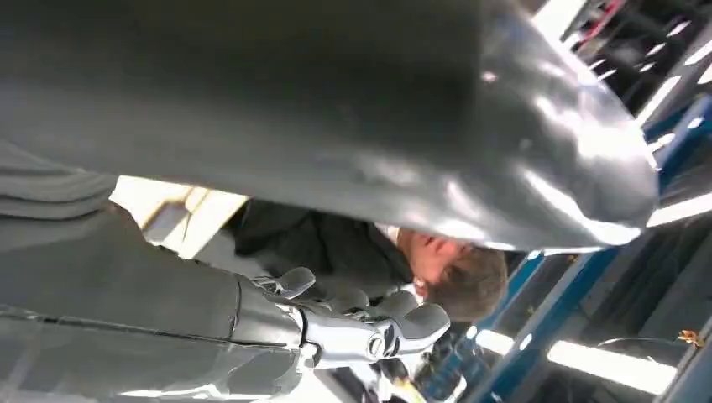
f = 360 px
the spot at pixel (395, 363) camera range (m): 1.95
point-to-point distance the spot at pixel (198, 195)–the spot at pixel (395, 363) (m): 1.70
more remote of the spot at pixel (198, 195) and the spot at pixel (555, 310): spot at pixel (555, 310)
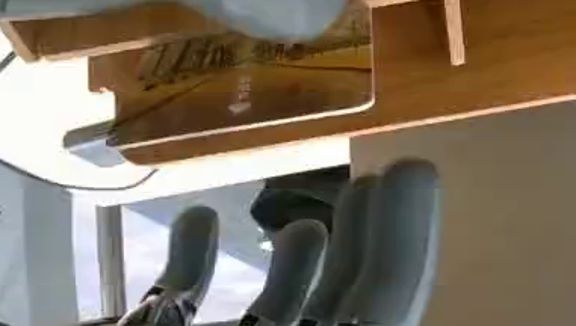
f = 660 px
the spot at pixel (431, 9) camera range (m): 0.18
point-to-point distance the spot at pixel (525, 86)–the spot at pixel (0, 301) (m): 1.41
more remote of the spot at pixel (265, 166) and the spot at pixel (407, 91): spot at pixel (265, 166)
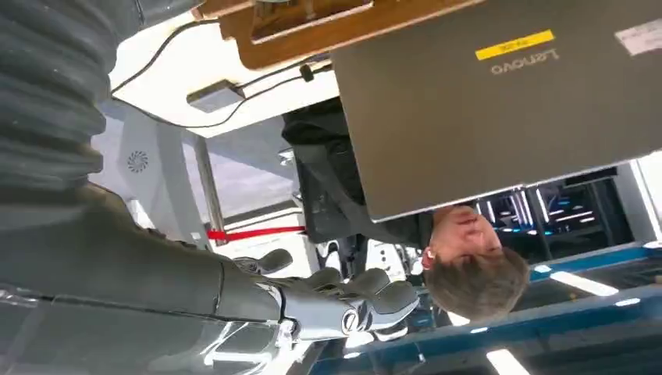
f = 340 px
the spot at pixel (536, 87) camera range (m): 0.30
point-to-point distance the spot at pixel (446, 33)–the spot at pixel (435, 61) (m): 0.04
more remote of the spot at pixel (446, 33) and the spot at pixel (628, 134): spot at pixel (446, 33)
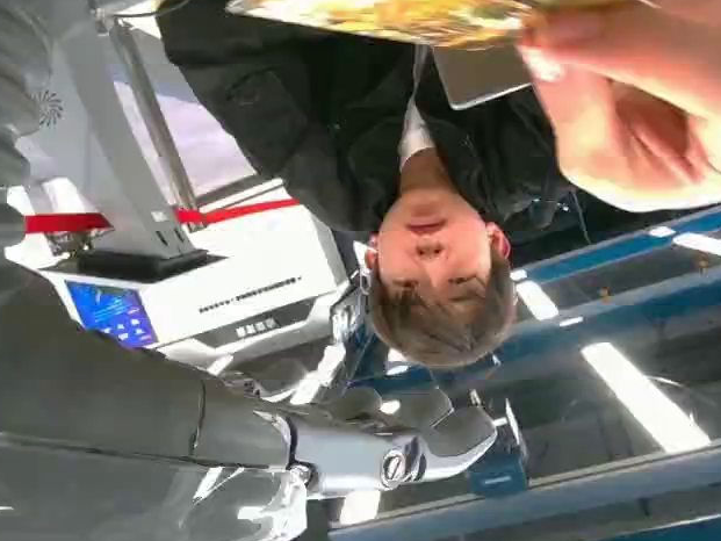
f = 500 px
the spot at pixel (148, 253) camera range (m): 1.35
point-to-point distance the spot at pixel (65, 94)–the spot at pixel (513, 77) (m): 1.36
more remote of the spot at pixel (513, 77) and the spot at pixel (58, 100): spot at pixel (58, 100)
